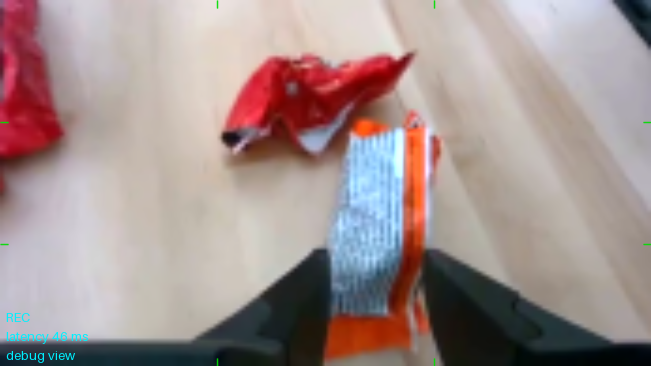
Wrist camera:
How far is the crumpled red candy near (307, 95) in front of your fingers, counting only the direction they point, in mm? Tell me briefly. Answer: 40mm along the approach axis.
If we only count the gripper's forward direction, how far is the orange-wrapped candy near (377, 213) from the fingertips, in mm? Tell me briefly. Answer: 7mm from the fingertips.
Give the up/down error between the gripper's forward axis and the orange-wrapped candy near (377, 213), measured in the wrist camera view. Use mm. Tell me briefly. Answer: Should be 13mm up.
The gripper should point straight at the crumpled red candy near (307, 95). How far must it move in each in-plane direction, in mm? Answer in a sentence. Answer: It needs 23mm left and 45mm up.
